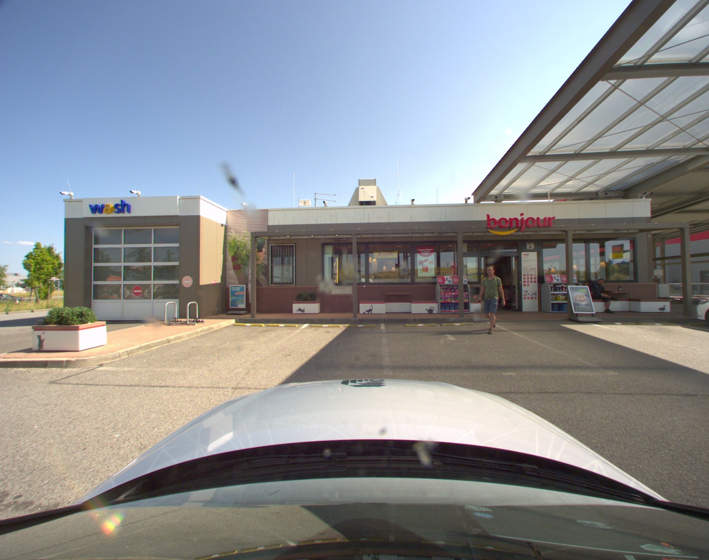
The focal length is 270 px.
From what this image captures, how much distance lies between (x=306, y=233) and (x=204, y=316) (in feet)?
15.9

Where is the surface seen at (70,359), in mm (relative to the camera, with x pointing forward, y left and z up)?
(4658, 5078, -1397)

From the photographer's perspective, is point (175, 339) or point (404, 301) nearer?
point (175, 339)

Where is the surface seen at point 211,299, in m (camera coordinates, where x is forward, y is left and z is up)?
(10.22, 5.69, -0.79)

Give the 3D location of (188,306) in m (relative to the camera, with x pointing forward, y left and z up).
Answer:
(9.54, 6.16, -0.98)

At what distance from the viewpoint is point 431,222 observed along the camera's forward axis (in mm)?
10890

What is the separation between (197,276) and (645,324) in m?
14.6

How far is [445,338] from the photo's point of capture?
21.5 feet

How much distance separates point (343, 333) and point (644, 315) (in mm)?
10160

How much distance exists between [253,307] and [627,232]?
14.7m

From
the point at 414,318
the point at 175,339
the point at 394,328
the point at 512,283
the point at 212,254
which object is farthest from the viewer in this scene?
the point at 512,283

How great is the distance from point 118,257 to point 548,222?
1837 centimetres

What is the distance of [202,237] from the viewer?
968 centimetres

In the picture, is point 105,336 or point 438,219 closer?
point 105,336

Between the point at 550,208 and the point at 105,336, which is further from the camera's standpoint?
the point at 550,208

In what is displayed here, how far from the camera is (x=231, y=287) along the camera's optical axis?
35.2ft

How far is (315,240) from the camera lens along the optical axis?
11.1 metres

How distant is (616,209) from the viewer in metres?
10.5

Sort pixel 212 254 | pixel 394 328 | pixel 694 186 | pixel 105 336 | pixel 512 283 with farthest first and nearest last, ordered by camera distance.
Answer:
pixel 694 186, pixel 512 283, pixel 212 254, pixel 394 328, pixel 105 336

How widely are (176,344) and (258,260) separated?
5.56 m

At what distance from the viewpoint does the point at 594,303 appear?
9970 mm

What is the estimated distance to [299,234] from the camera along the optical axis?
9.53 meters

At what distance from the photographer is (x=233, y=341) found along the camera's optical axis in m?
6.64
